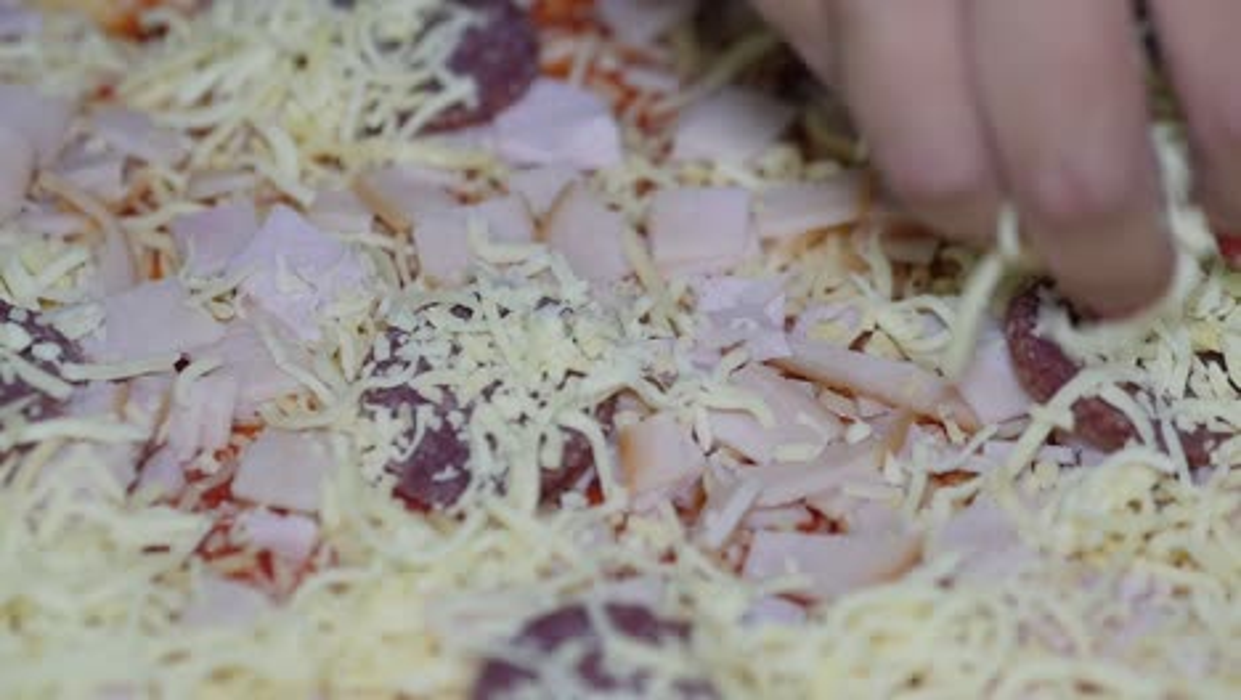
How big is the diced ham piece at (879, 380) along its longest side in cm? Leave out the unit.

3.1

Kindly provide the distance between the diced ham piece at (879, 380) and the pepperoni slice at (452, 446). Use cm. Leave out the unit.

6.6

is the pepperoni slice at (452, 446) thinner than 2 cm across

no

